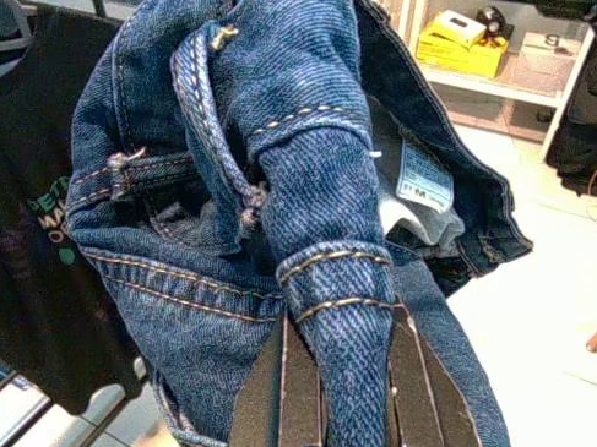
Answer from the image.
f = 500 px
how far away is the spot at pixel <489, 72> from the camera in this shot
The depth is 146.5cm.

What's the distance between the spot at pixel <49, 243> and the spot at pixel <118, 109>?
About 47.4cm.

Checking: how far is the spot at pixel <91, 121> from my camera right now?
Somewhere near 15.4cm.

Need depth of the spot at pixel <49, 243> from the camera.
The camera is 55.5cm from the spot at pixel <49, 243>.

